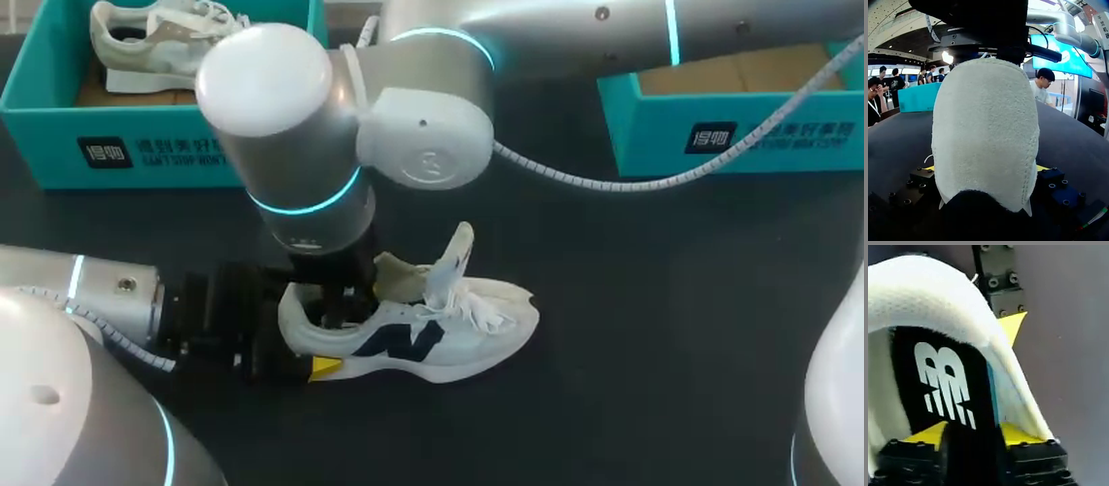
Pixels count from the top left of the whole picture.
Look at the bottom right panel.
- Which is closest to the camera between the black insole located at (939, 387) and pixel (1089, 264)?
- The black insole located at (939, 387).
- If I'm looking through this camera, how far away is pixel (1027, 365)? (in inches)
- 6.7 in, roughly.
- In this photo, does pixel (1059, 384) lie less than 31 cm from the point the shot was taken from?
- yes
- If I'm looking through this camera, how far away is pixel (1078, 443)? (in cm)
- It's about 20.3 cm away.
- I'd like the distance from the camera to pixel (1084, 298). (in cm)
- I'd estimate 17.3 cm.
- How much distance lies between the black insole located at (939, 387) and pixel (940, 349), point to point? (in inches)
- roughly 0.9 in
